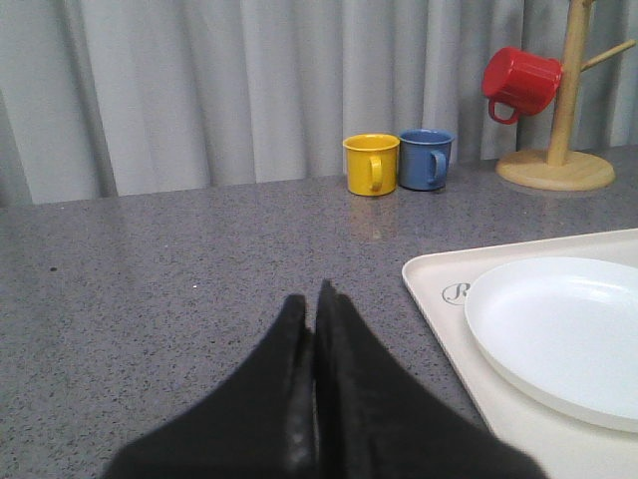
[request] How much farther off is the surface at (482, 185) than the surface at (461, 292)?
A. 509 mm
B. 247 mm
C. 58 mm
D. 120 mm
[reply] B
[request] Find the distance between the surface at (461, 292) and the surface at (209, 123).
A. 441 mm
B. 618 mm
C. 866 mm
[reply] A
[request] the surface at (133, 20) further than 800 mm from cam
A. Yes
B. No
[reply] B
